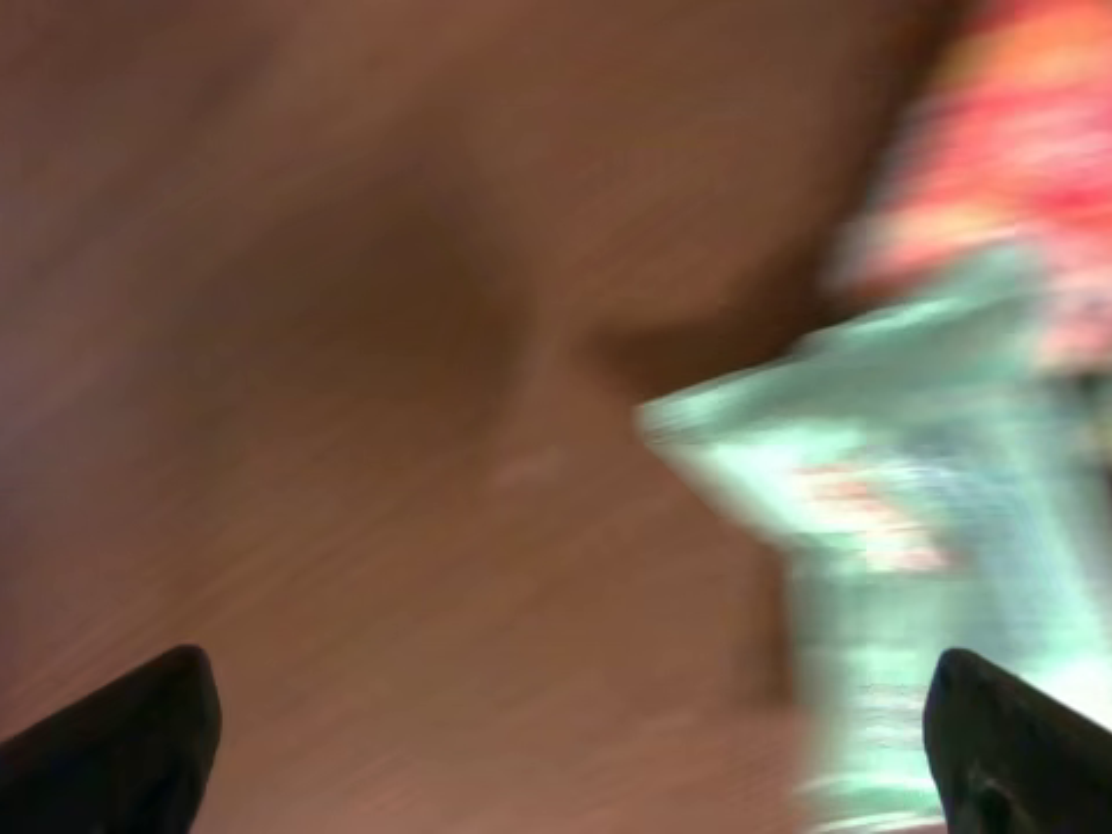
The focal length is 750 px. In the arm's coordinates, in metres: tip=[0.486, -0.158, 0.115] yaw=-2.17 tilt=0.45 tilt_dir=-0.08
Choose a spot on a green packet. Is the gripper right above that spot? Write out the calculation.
Green packet: at (918, 510)
Going straight down, the gripper lands at: (665, 521)
Offset right in the picture ≈ 0.063 m
Offset up in the picture ≈ 0.008 m
Picture right, in the arm's axes = (cos(yaw), sin(yaw)) = (cos(-2.17), sin(-2.17)) = (-0.564, -0.826)
Picture up, in the arm's axes = (-sin(yaw), cos(yaw)) = (0.826, -0.564)
Move = offset right × picture right + offset up × picture up = 0.063 × (-0.564, -0.826) + 0.008 × (0.826, -0.564) = (-0.029, -0.057) m
Goal = tip + move = (0.486, -0.158) + (-0.029, -0.057) = (0.457, -0.215) m
Distance to move = √((-0.029)² + (-0.057)²) = 0.064 m
Lined up (within 0.02 m)? 0.064 ≥ 0.02, so no
